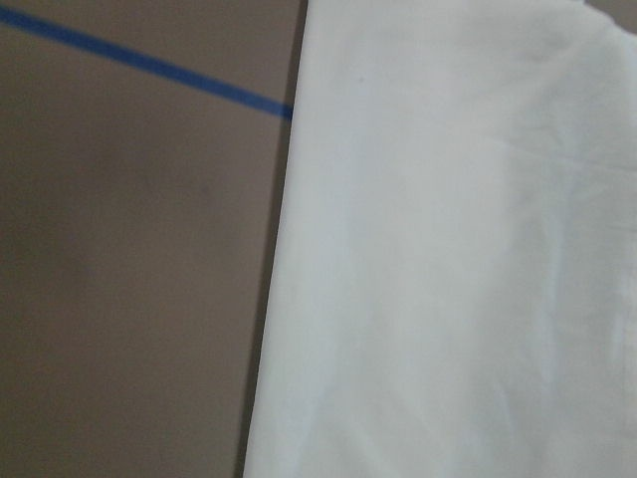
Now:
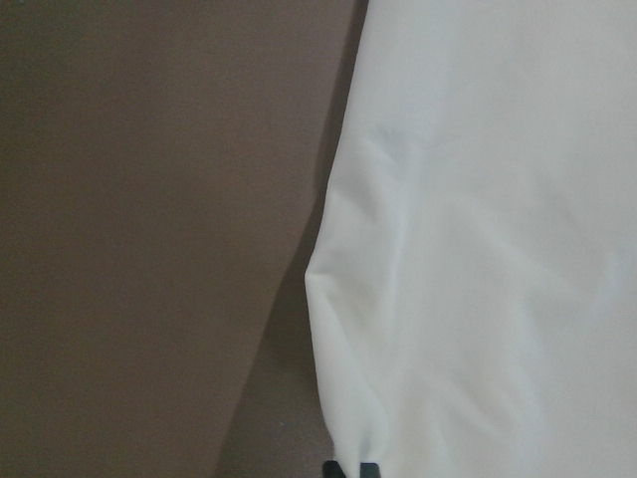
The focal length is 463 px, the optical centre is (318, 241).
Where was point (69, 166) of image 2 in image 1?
out of view
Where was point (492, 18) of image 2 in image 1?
[329, 390]
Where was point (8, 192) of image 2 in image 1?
out of view
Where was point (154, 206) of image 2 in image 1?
out of view
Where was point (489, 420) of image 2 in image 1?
out of view
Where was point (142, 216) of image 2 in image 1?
out of view
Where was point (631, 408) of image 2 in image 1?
out of view
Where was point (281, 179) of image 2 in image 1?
out of view
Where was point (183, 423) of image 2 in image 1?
out of view
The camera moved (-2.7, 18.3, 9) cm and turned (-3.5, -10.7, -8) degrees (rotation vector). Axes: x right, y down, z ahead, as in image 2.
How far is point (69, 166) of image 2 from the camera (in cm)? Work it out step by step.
In image 1: out of view, so can't triangulate
Estimated depth ≈ 18.7 cm
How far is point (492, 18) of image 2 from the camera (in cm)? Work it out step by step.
In image 1: (329, 390)
Lens distortion: small
Corrected for the turn = (329, 390) rotated by (3.5, 10.7, 8) degrees = (397, 368)
Shift in y = 368 - 18 = 350 px
Pixels from centre = 368 - 241 = 127 px
Depth = (focal length * move down - pixels from centre * move ahead) / shift = (463 * 18.3 - 127 * 9) / 350 = (8472.9 - 1143) / 350 = 7329.9 / 350 = 20.9 cm
